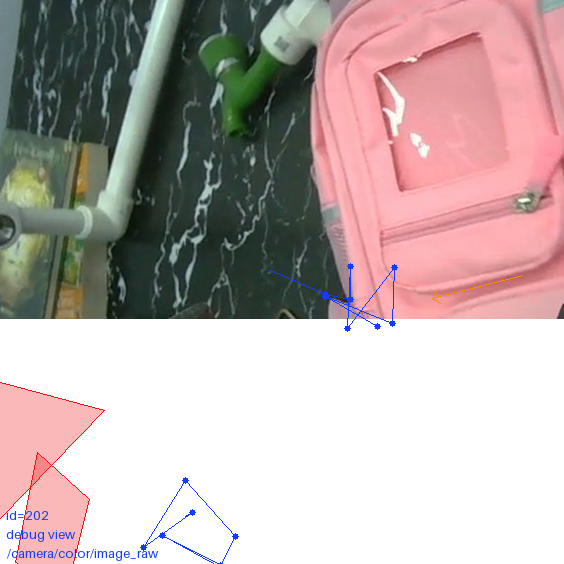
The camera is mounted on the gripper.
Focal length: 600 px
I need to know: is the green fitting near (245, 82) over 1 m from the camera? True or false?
false
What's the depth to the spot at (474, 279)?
about 0.302 m
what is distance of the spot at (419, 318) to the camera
about 0.331 m
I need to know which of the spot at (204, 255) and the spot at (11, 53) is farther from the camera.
the spot at (11, 53)
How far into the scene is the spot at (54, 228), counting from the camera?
about 0.604 m
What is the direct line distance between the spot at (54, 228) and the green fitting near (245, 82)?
about 0.230 m
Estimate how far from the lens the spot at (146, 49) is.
about 0.641 m
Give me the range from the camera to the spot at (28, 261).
about 0.712 m
